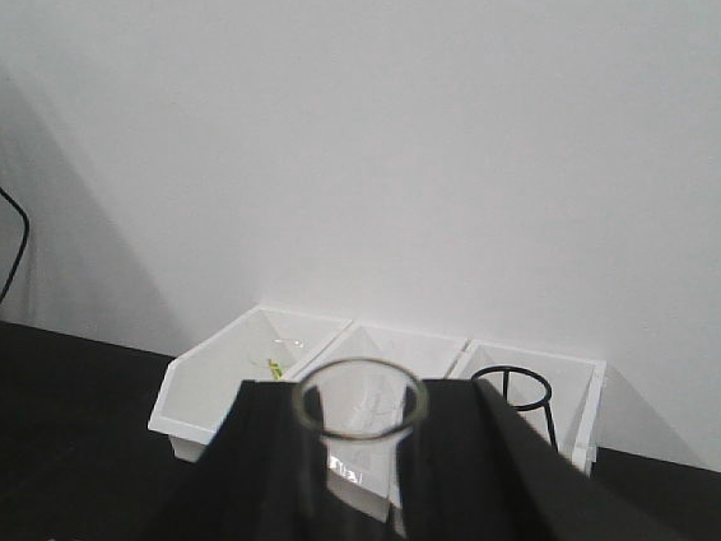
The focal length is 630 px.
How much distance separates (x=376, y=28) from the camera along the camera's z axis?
71.1cm

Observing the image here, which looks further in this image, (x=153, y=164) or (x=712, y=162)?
(x=153, y=164)

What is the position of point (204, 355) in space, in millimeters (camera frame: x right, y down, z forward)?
(-197, 108, 798)

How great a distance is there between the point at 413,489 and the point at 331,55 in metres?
0.712

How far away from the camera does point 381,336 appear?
2.736 feet

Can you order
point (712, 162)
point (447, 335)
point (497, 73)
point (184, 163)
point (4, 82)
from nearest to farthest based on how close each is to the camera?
point (712, 162)
point (497, 73)
point (447, 335)
point (184, 163)
point (4, 82)

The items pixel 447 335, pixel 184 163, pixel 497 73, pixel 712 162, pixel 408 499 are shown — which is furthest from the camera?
pixel 184 163

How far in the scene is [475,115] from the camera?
0.696 m

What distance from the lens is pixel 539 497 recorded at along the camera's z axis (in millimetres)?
79

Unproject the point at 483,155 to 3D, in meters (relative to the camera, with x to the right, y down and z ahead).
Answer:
(0.139, -0.129, 0.706)

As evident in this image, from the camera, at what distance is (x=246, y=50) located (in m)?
0.790

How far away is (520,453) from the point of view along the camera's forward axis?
0.297 ft

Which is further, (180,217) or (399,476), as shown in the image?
(180,217)

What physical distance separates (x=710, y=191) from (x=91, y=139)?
0.826 meters

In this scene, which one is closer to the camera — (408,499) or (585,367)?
(408,499)

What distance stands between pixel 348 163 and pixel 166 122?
285mm

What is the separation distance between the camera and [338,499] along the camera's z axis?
10.0cm

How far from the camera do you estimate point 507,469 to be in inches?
3.52

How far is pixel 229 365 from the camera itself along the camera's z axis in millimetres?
843

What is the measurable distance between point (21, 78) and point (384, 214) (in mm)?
620

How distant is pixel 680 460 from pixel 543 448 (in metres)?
0.737

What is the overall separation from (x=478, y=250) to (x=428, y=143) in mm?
139

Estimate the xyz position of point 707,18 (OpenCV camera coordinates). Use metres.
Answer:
(0.319, -0.232, 0.577)
